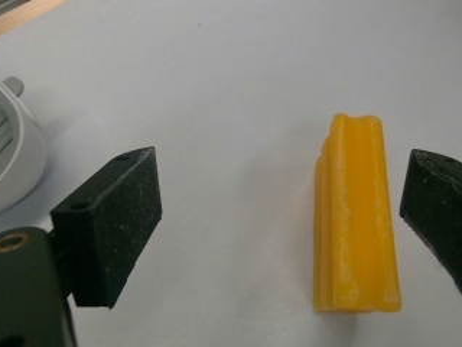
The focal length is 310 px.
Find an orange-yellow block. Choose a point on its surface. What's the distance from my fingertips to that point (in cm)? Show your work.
Where the fingertips would meet: at (275, 160), depth: about 10.8 cm
Orange-yellow block: at (355, 265), depth: about 14.8 cm
Ahead = object depth - fingertip depth = 14.8 - 10.8 = 4.0 cm
Right of the fingertips: about 4.0 cm
Down from the fingertips: about 4.8 cm
Distance = sqrt(ahead^2 + right^2 + down^2) = sqrt(4.0^2 + 4.0^2 + 4.8^2) = 7.4 cm
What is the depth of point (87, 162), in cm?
24.8
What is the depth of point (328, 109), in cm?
26.8
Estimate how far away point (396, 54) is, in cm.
29.2
